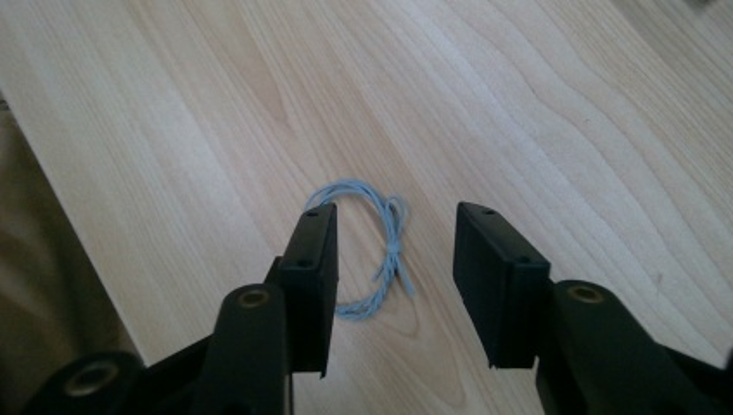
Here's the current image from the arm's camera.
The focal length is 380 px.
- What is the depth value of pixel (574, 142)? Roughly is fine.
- About 17 centimetres.
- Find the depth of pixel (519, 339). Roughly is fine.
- 8 centimetres from the camera.
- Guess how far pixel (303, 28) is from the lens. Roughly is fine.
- Roughly 19 centimetres from the viewpoint.
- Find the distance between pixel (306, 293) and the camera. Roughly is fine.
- Approximately 7 centimetres.
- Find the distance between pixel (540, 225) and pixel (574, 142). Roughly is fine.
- About 4 centimetres apart.
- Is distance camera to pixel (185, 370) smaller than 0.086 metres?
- Yes
